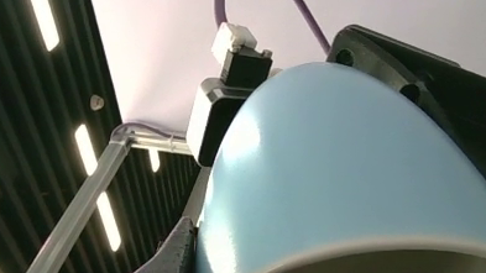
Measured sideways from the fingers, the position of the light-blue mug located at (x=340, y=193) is 1.1 in right.
